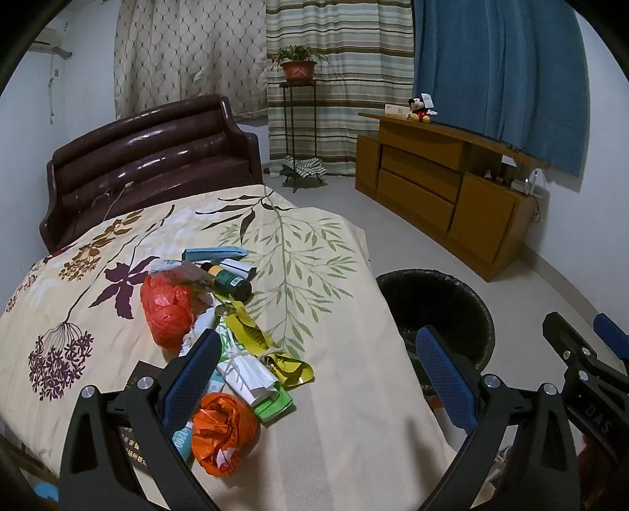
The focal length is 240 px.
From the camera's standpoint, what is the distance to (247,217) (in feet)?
1.273

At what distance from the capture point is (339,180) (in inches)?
86.86

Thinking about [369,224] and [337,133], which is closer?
[369,224]

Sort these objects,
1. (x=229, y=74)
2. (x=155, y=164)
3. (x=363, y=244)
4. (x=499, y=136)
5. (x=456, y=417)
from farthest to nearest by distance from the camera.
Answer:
(x=229, y=74) → (x=155, y=164) → (x=499, y=136) → (x=363, y=244) → (x=456, y=417)

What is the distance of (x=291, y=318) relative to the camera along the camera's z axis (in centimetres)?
21.8

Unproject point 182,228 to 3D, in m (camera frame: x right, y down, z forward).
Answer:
(-0.229, -0.060, 0.358)

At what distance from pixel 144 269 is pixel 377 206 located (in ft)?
5.536

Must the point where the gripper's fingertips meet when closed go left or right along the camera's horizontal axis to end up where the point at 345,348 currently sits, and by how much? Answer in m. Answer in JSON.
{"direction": "right", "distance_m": 0.023}

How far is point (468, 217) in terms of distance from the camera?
1078 mm

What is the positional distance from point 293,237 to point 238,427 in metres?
0.251

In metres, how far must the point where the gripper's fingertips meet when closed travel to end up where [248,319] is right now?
0.082

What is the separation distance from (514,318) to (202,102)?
2813 millimetres

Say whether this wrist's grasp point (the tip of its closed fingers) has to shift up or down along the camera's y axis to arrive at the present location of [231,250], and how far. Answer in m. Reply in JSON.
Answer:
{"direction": "up", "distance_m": 0.052}

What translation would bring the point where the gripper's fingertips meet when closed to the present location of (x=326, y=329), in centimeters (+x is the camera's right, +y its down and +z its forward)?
(0.8, 2.2, 7.8)

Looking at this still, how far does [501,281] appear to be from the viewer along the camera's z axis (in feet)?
3.516

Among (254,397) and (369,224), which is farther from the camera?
(369,224)

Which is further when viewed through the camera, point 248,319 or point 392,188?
point 392,188

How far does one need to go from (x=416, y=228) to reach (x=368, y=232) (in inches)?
13.37

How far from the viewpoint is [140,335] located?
0.194m

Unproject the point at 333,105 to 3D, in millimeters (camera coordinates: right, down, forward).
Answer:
(136, -1447, 1854)

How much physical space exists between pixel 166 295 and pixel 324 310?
149 mm

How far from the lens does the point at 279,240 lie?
0.322 metres

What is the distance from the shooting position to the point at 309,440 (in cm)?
13.2

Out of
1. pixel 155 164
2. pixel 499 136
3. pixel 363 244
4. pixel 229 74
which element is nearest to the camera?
pixel 363 244

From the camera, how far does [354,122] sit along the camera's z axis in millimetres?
1910

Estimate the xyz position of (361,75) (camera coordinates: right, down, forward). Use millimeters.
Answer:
(382, -1655, 1608)

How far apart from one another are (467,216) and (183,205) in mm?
1251
